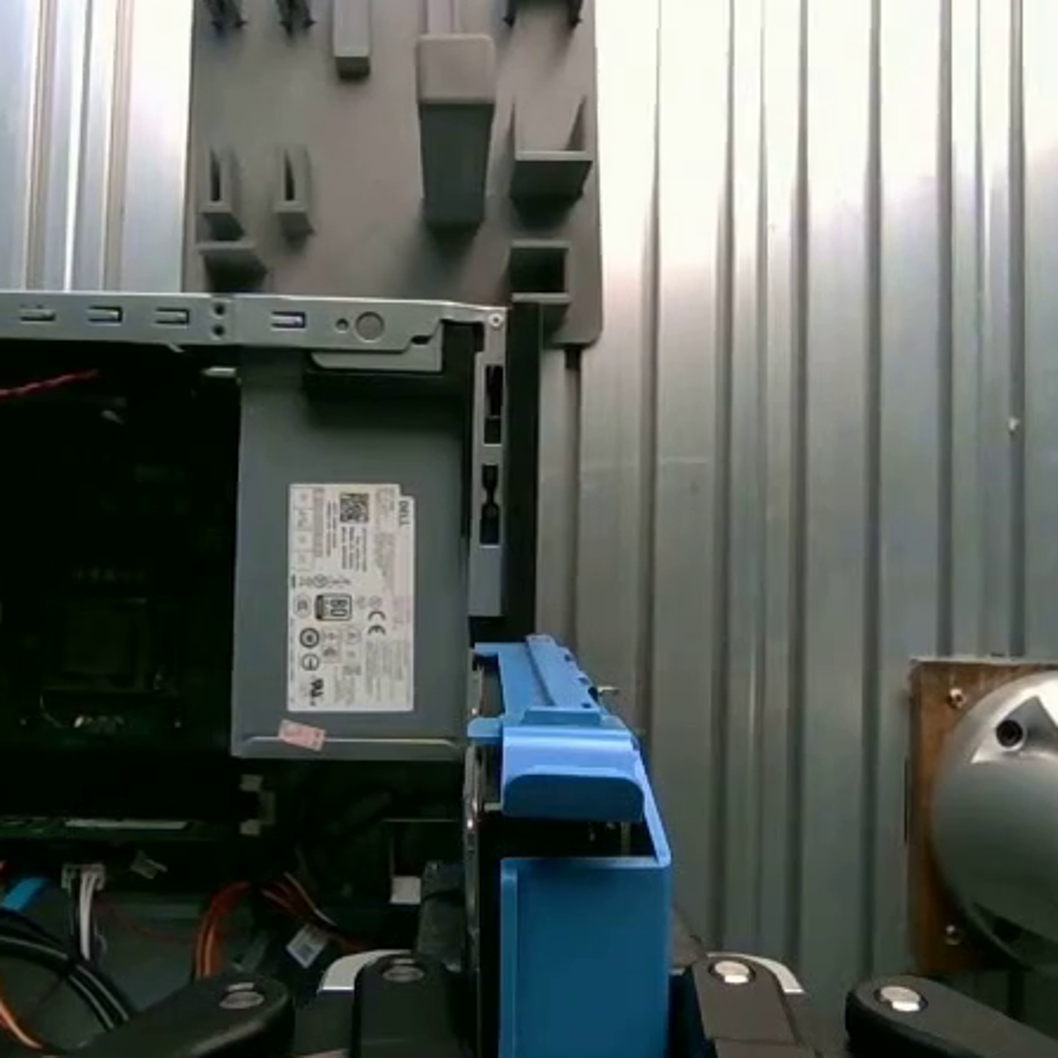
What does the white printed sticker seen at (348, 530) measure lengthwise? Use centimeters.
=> 7.7
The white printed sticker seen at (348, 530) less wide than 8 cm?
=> yep
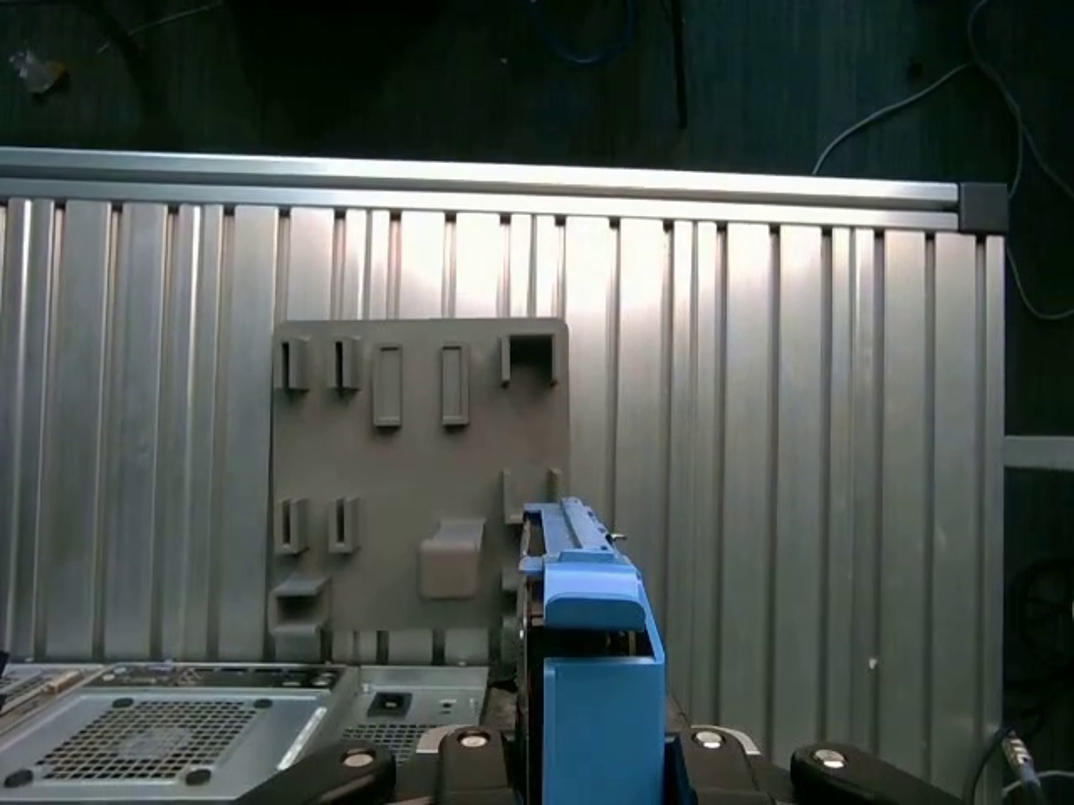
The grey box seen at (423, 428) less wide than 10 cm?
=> nope
